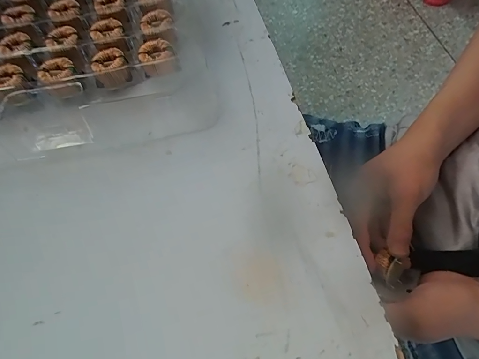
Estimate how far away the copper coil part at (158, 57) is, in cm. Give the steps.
Endpoints: (151, 39), (163, 75)
Real size ~ 2.8 cm
Size in pixels = sqrt((163 - 151)**2 + (75 - 39)**2) = 38 px
Focal length ~ 290 px
Depth = focal length * real size / size in pixels = 290 * 2.8 / 38 = 21.4 cm
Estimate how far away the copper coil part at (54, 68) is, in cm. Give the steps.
Endpoints: (37, 74), (74, 66)
Real size ~ 2.8 cm
Size in pixels = sqrt((74 - 37)**2 + (74 - 66)**2) = 38 px
Depth = focal length * real size / size in pixels = 290 * 2.8 / 38 = 21.4 cm
